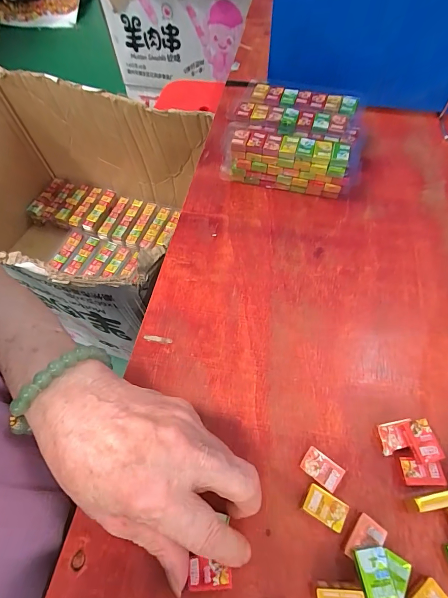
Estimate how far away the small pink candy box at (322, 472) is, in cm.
21.3
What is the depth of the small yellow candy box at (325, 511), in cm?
20.2
